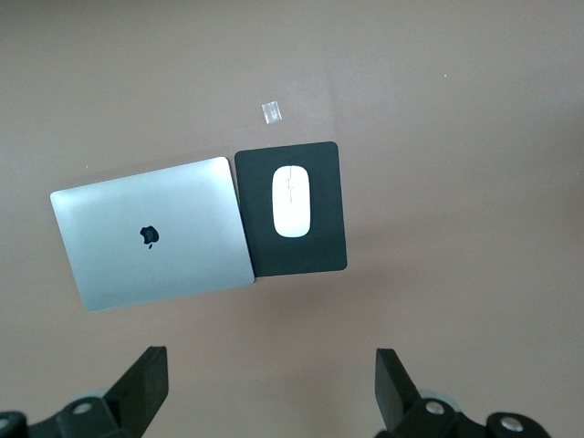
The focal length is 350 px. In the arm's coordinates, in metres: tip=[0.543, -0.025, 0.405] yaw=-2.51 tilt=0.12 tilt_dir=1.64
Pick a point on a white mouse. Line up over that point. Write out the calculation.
White mouse: pixel (290, 186)
Going straight down, the gripper lands at: (305, 213)
Gap right in the picture ≈ -0.021 m
Gap up in the picture ≈ 0.042 m
Picture right, in the arm's axes = (cos(yaw), sin(yaw)) = (cos(-2.51), sin(-2.51)) = (-0.807, -0.590)
Picture up, in the arm's axes = (-sin(yaw), cos(yaw)) = (0.590, -0.807)
Move = gap right × picture right + gap up × picture up = -0.021 × (-0.807, -0.590) + 0.042 × (0.590, -0.807) = (0.042, -0.022) m
New position = tip + move = (0.543, -0.025) + (0.042, -0.022) = (0.585, -0.047) m
Length of the move = √(0.042² + (-0.022)²) = 0.047 m
Lined up before the move (within 0.02 m)? 0.047 ≥ 0.02, so no
